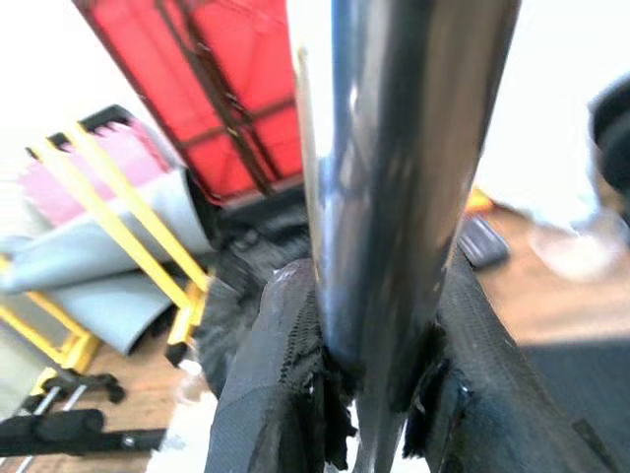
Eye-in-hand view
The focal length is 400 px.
depth of the surface at [169, 233]
Answer:
About 113.8cm.
depth of the surface at [411, 184]
Answer:
About 7.0cm.
depth of the surface at [588, 179]
Answer:
About 86.3cm.
depth of the surface at [212, 387]
Answer:
About 74.7cm.
depth of the surface at [88, 337]
Answer:
About 136.5cm.
depth of the surface at [374, 235]
Answer:
About 8.0cm.
Estimate how far from the lens the surface at [123, 403] is.
Answer:
Close to 110.8cm.
For the log: distance between the surface at [88, 337] and the surface at [123, 403]?
Answer:
About 37.4cm apart.
